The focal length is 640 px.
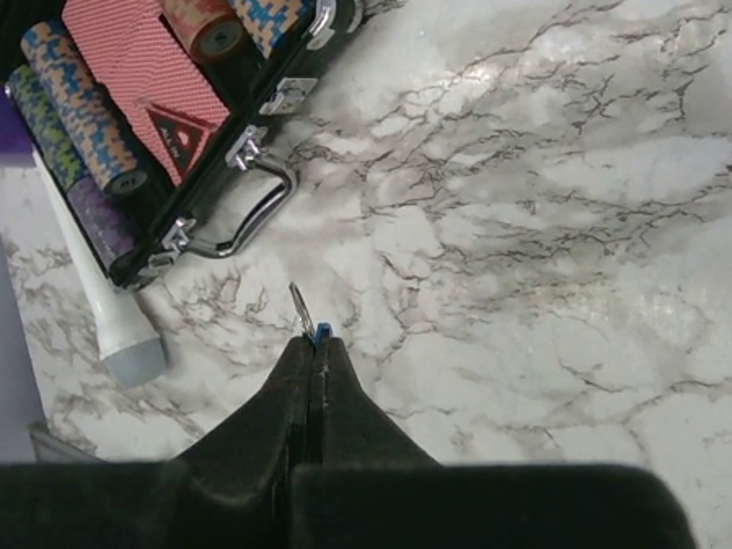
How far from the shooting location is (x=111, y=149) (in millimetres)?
434

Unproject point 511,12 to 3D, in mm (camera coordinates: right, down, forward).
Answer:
(64, -116, 282)

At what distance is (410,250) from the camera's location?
350 mm

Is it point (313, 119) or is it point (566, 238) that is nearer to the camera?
point (566, 238)

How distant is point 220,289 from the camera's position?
46.4cm

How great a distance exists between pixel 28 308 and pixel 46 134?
290mm

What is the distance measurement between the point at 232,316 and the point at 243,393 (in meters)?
0.061

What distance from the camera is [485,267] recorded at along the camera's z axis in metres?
0.325

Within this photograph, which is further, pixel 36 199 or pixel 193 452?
pixel 36 199

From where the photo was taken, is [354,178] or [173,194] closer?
[354,178]

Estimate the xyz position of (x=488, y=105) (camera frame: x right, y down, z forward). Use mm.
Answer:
(57, -79, 300)

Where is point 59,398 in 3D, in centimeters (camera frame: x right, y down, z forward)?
(-34.2, 13.8, 70.2)

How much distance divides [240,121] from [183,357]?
24.3cm

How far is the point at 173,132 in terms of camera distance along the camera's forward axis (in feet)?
1.340

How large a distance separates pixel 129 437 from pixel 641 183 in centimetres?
52.8

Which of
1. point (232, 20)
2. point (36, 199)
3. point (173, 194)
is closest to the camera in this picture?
point (232, 20)

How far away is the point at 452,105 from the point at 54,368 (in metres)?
0.566

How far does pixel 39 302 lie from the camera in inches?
26.20

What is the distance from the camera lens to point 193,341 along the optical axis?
0.503 m

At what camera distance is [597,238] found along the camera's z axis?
286 millimetres

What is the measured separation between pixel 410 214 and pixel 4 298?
60.1 cm

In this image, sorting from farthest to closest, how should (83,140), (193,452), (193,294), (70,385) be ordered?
(70,385)
(193,294)
(83,140)
(193,452)

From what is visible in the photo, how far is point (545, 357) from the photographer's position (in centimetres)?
31.8
